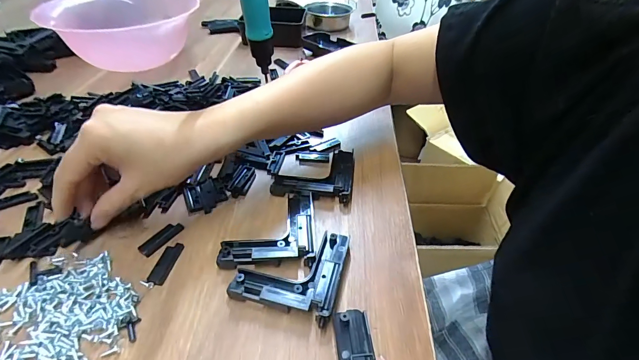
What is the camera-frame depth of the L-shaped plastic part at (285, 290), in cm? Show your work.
Edges: (237, 269), (336, 300)
Actual size parallel to the image plane ≈ 7.8 cm
Apparent size = √((336 - 237)² + (300 - 269)²) = 104 px
Focal length ≈ 340 px
Distance from the camera = focal length · actual size / apparent size = 340 · 7.8 / 104 = 25.5 cm
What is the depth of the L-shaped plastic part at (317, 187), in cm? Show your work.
Edges: (274, 176), (352, 186)
Actual size parallel to the image plane ≈ 7.9 cm
Apparent size = √((352 - 274)² + (186 - 176)²) = 79 px
Distance from the camera = focal length · actual size / apparent size = 340 · 7.9 / 79 = 34.0 cm
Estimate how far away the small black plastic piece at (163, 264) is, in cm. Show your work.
Edges: (179, 243), (153, 284)
Actual size parallel to the image plane ≈ 3.7 cm
Apparent size = √((179 - 153)² + (284 - 243)²) = 49 px
Distance from the camera = focal length · actual size / apparent size = 340 · 3.7 / 49 = 25.7 cm
